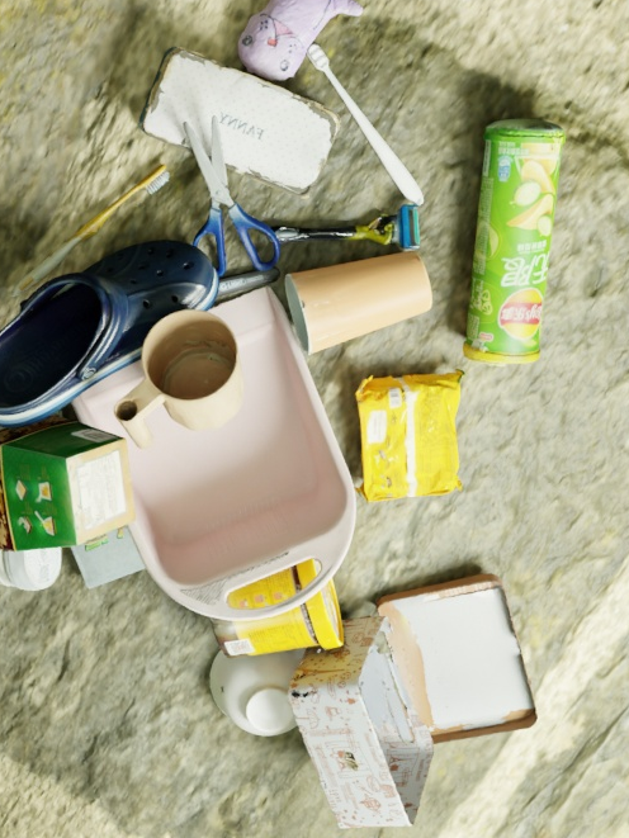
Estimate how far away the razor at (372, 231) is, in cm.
109.1
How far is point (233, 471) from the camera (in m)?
1.00
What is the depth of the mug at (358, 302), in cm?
108.5
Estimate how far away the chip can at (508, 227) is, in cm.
107.1
